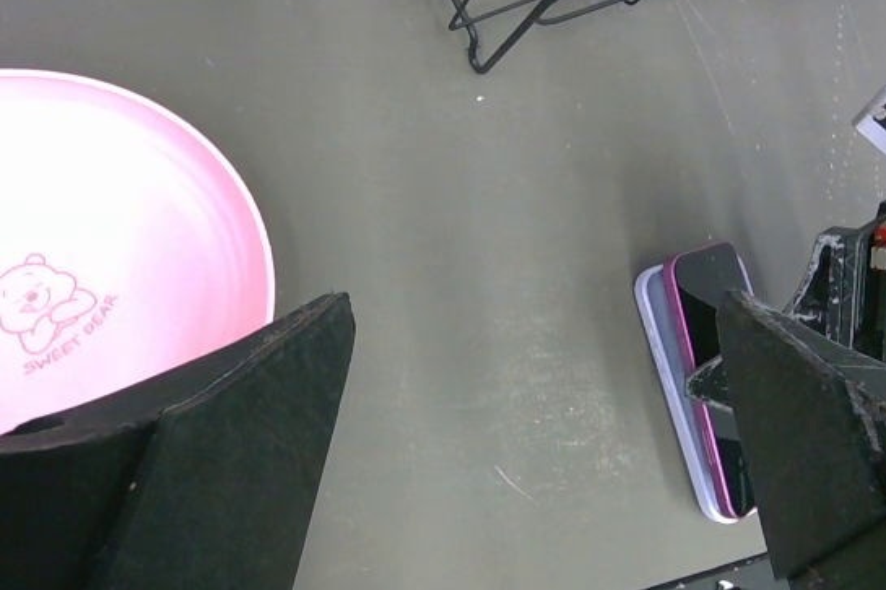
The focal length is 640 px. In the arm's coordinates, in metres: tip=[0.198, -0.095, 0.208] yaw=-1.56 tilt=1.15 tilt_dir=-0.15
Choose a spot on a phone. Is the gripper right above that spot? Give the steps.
Phone: pixel (699, 275)
Where the gripper would land: (408, 352)
Error right in the image ≈ 0.167 m
Error up in the image ≈ 0.047 m
Image right, in the arm's axes = (cos(yaw), sin(yaw)) = (cos(-1.56), sin(-1.56)) = (0.011, -1.000)
Image up, in the arm's axes = (-sin(yaw), cos(yaw)) = (1.000, 0.011)
Move = error right × image right + error up × image up = 0.167 × (0.011, -1.000) + 0.047 × (1.000, 0.011) = (0.049, -0.166) m
Goal = tip + move = (0.198, -0.095) + (0.049, -0.166) = (0.247, -0.261) m
Length of the move = √(0.049² + (-0.166)²) = 0.173 m
Lined up (within 0.02 m)? 0.173 ≥ 0.02, so no
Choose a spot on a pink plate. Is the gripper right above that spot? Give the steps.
Pink plate: pixel (138, 267)
Where the gripper would land: (408, 352)
Error right in the image ≈ -0.126 m
Error up in the image ≈ 0.034 m
Image right, in the arm's axes = (cos(yaw), sin(yaw)) = (cos(-1.56), sin(-1.56)) = (0.011, -1.000)
Image up, in the arm's axes = (-sin(yaw), cos(yaw)) = (1.000, 0.011)
Move = error right × image right + error up × image up = -0.126 × (0.011, -1.000) + 0.034 × (1.000, 0.011) = (0.033, 0.126) m
Goal = tip + move = (0.198, -0.095) + (0.033, 0.126) = (0.231, 0.031) m
Length of the move = √(0.033² + 0.126²) = 0.130 m
Lined up (within 0.02 m)? 0.130 ≥ 0.02, so no
